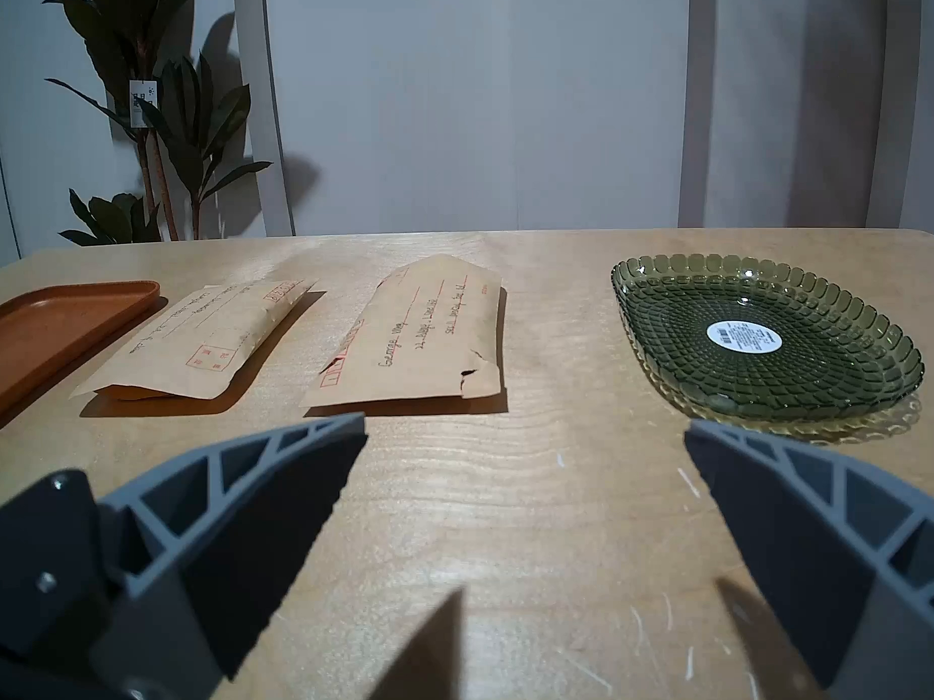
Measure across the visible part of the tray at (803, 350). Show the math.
True span: about 15.5 cm
Edges: (629, 336), (912, 343)
Span in the image = sqrt((912 - 629)^2 + (343 - 336)^2) = 283 px
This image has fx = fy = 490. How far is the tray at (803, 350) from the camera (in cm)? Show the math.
Distance from the camera = focal length * true span / span in the image = 490 * 15.5 / 283 = 26.8 cm
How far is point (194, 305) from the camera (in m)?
0.32
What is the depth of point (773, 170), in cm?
170.8
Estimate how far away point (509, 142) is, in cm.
162.5
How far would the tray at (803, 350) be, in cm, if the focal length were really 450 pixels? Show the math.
Distance from the camera = focal length * true span / span in the image = 450 * 15.5 / 283 = 24.6 cm
